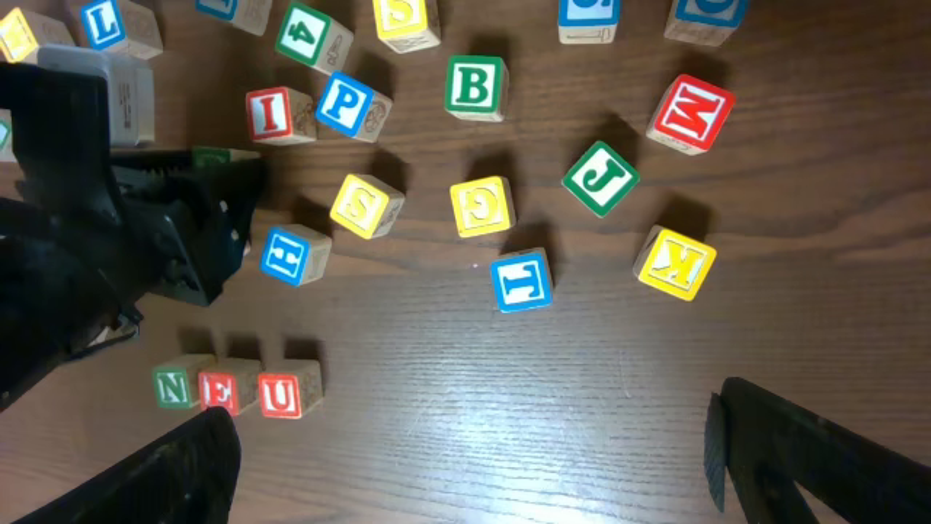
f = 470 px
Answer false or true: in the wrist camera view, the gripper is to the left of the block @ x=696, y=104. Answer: true
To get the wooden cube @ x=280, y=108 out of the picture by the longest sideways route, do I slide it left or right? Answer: right
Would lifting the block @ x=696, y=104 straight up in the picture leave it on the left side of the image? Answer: no
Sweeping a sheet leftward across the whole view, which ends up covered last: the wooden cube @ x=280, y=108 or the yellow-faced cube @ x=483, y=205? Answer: the wooden cube
